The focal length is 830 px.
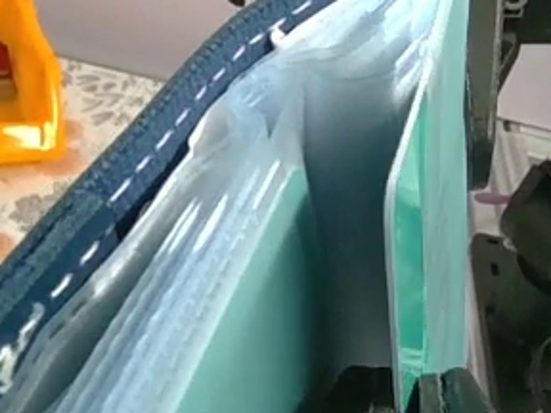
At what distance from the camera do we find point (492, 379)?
600 mm

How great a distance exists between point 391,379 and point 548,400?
0.538 m

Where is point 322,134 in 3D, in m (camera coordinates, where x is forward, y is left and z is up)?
(0.089, -0.005, 0.008)

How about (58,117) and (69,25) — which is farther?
(69,25)

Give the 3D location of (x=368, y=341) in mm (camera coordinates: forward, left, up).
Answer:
(100, -11, -16)

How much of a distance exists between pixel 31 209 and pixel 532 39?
50.2cm

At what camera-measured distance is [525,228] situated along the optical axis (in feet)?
1.862

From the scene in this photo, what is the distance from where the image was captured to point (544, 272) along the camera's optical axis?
1.851 ft

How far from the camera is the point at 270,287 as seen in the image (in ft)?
0.264

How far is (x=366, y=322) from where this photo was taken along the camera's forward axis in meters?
0.100

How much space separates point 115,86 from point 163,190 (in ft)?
2.398

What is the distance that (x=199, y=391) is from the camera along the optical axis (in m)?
0.069

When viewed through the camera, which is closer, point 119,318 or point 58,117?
point 119,318

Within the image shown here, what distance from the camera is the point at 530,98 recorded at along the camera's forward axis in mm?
873

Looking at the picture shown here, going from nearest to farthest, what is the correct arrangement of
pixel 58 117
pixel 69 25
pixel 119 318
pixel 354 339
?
pixel 119 318 < pixel 354 339 < pixel 58 117 < pixel 69 25

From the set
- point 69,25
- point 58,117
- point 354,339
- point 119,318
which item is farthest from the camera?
point 69,25

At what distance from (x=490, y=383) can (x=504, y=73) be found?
1.481 ft

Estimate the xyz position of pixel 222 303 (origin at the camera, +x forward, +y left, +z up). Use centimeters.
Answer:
(7.1, 0.4, -0.8)

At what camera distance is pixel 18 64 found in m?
0.718

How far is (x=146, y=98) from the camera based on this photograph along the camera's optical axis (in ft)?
2.575

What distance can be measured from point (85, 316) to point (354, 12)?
0.144ft
